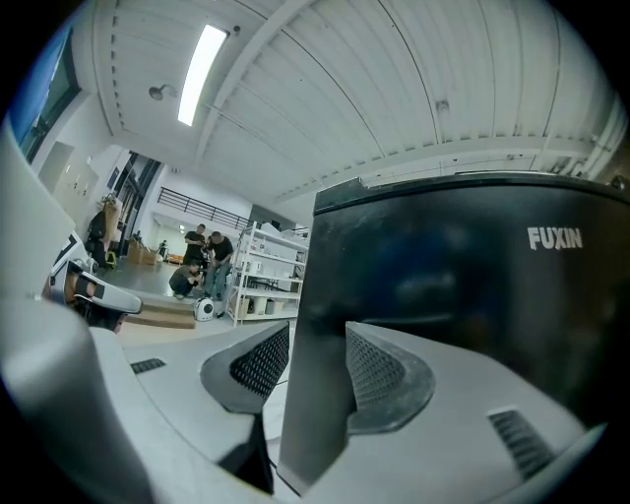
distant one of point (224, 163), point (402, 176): point (224, 163)
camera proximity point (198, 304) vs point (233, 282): point (198, 304)
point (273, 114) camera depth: 1.39 m
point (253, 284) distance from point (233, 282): 2.09 m
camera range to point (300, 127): 1.56 m
